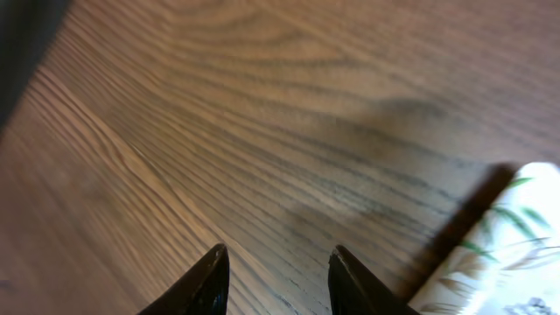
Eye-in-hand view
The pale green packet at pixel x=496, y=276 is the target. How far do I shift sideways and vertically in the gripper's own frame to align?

You'd move 9.0 centimeters to the right and 2.2 centimeters down.

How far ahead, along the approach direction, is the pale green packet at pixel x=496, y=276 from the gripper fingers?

Roughly 1.3 centimeters ahead of the tips.

